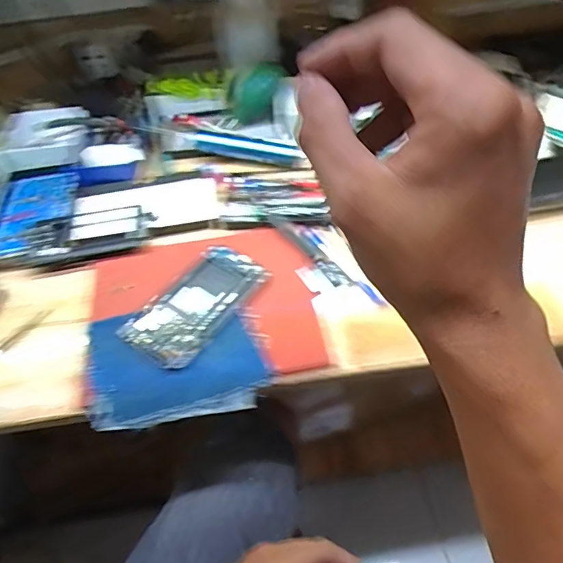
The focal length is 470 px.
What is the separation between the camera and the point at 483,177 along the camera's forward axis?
0.150 metres

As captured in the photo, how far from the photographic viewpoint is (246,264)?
536 millimetres

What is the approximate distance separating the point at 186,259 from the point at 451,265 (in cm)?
43.7

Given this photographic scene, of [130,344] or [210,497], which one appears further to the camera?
[210,497]

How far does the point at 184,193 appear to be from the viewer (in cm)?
66.1

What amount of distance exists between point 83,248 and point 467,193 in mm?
527

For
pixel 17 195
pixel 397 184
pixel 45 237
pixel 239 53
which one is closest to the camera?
pixel 397 184

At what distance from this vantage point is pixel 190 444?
3.169 ft

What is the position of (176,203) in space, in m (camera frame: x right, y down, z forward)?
(-0.147, -0.108, 0.654)

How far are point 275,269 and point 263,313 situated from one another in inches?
2.64

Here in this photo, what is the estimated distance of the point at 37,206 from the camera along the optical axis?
0.666 metres

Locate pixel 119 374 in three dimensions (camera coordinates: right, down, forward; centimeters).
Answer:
(-16.0, 9.1, 46.0)

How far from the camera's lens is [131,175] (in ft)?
2.296

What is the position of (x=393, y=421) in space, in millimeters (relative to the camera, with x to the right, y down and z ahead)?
(242, 302, 1005)

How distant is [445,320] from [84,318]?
0.451m

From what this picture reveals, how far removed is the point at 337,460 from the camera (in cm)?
105.1

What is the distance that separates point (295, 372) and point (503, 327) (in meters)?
0.302

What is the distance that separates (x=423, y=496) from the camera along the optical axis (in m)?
1.008

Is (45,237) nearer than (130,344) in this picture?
No

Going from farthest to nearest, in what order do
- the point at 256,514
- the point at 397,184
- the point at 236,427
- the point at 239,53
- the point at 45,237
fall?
the point at 236,427
the point at 239,53
the point at 45,237
the point at 256,514
the point at 397,184

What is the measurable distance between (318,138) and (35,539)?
1.056 metres

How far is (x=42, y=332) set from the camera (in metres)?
0.523

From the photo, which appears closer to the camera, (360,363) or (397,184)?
(397,184)
